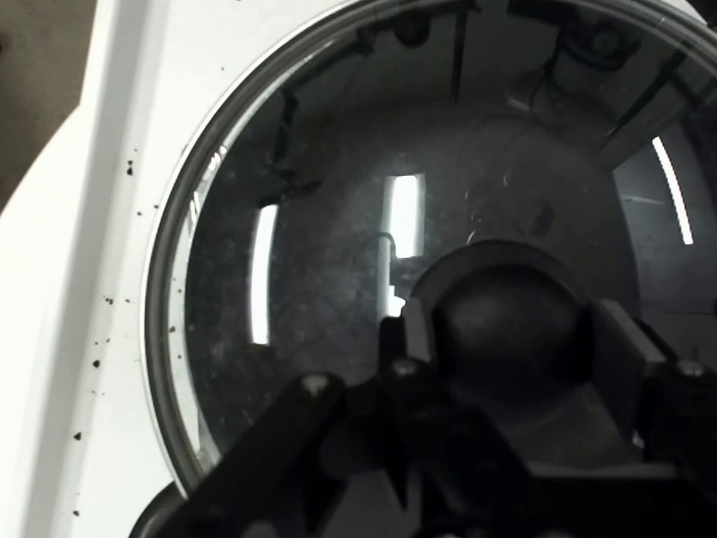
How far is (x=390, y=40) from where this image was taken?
0.683 feet

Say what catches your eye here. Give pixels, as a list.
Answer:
- glass lid (336, 254)

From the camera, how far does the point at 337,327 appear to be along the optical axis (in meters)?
0.208

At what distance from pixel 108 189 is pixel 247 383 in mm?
204

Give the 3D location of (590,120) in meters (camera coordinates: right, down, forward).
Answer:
(0.083, -0.053, 0.202)

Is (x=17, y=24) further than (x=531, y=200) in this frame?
Yes

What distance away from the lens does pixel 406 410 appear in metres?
0.110

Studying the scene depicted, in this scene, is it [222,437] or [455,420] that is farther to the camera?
[222,437]

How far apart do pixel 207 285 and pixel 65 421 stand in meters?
0.217

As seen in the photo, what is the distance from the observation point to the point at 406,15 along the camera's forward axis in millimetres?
206

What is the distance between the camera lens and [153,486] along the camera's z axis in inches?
14.76

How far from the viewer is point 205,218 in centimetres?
21.9

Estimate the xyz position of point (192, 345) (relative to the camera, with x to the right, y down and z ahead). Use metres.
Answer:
(-0.061, 0.028, 0.221)

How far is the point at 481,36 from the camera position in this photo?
20.4cm

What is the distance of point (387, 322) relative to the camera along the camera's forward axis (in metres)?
0.156

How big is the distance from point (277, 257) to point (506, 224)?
0.083 m

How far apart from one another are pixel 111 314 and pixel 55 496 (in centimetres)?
12.1

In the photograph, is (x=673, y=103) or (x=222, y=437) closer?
(x=673, y=103)
